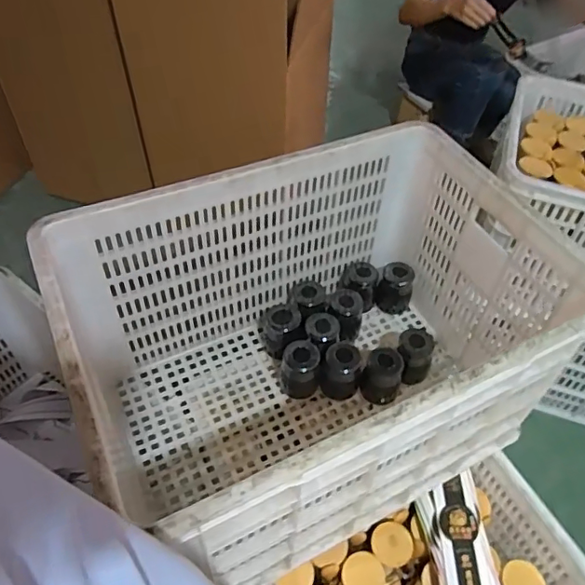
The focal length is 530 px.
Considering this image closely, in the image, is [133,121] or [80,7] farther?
[133,121]

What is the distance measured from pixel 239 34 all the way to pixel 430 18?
52.5 cm

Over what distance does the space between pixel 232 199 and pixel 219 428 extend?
1.206 feet

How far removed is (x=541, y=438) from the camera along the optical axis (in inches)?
47.02

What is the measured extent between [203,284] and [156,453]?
0.27 m

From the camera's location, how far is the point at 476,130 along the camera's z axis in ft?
5.63

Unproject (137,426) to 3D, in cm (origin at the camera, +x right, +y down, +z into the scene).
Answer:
(-24.6, 21.2, 85.2)

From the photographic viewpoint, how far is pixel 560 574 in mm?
784

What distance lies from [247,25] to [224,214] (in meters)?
0.69

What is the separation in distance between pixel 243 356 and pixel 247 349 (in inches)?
0.57

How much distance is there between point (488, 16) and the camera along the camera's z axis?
1287mm

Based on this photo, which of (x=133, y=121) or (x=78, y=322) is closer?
(x=78, y=322)

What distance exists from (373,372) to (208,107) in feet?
3.37

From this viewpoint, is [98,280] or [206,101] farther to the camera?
[206,101]

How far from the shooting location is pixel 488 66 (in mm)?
1465

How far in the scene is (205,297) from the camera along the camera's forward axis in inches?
34.82

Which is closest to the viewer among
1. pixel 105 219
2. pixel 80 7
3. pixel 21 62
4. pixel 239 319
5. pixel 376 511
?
pixel 105 219

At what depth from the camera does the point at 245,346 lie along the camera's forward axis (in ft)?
3.17

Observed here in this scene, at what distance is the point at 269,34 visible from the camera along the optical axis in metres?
1.26

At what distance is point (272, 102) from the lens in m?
1.49

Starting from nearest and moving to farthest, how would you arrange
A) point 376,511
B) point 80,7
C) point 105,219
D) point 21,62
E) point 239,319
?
point 105,219 → point 376,511 → point 239,319 → point 80,7 → point 21,62

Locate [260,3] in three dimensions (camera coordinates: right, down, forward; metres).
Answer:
(-0.070, -0.634, 1.148)

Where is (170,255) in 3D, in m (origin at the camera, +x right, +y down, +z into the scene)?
(-0.180, -0.055, 0.788)
